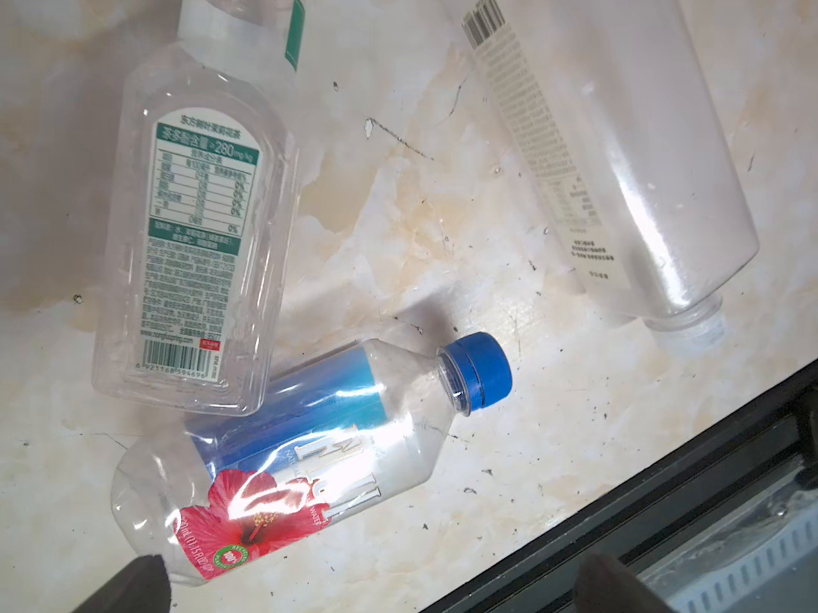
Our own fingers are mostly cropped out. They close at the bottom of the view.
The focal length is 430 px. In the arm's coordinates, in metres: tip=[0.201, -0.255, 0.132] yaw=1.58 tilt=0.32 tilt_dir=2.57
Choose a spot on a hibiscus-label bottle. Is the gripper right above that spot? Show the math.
Hibiscus-label bottle: pixel (291, 462)
Going straight down, the gripper lands at: (329, 440)
Offset right in the image ≈ -0.014 m
Offset up in the image ≈ -0.008 m
Image right, in the arm's axes = (cos(yaw), sin(yaw)) = (cos(1.58), sin(1.58)) = (-0.009, 1.000)
Image up, in the arm's axes = (-sin(yaw), cos(yaw)) = (-1.000, -0.009)
Move = offset right × image right + offset up × image up = -0.014 × (-0.009, 1.000) + (-0.008) × (-1.000, -0.009) = (0.008, -0.014) m
New position = tip + move = (0.201, -0.255) + (0.008, -0.014) = (0.209, -0.269) m
Length of the move = √(0.008² + (-0.014)²) = 0.016 m
Lined up (within 0.02 m)? 0.016 < 0.02, so yes
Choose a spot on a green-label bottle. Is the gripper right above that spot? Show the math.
Green-label bottle: pixel (197, 234)
Going straight down, the gripper lands at: (329, 440)
Offset right in the image ≈ -0.040 m
Offset up in the image ≈ 0.070 m
Image right, in the arm's axes = (cos(yaw), sin(yaw)) = (cos(1.58), sin(1.58)) = (-0.009, 1.000)
Image up, in the arm's axes = (-sin(yaw), cos(yaw)) = (-1.000, -0.009)
Move = offset right × image right + offset up × image up = -0.040 × (-0.009, 1.000) + 0.070 × (-1.000, -0.009) = (-0.070, -0.041) m
New position = tip + move = (0.201, -0.255) + (-0.070, -0.041) = (0.131, -0.296) m
Length of the move = √((-0.070)² + (-0.041)²) = 0.081 m
Lined up (within 0.02 m)? 0.081 ≥ 0.02, so no
